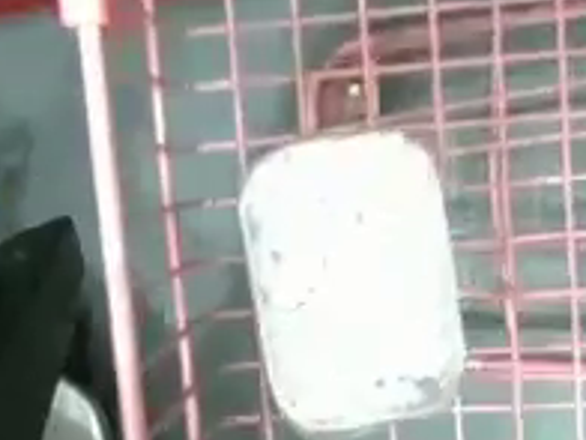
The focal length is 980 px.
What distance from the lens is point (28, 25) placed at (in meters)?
1.052

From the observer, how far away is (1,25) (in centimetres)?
105.5

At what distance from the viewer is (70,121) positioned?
1.061 meters

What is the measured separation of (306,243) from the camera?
313 millimetres

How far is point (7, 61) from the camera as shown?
1.067m

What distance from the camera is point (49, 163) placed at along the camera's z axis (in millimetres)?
1081

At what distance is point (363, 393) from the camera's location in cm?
31.9

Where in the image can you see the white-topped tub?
[354,288]

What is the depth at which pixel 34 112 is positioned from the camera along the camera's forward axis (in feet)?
3.518
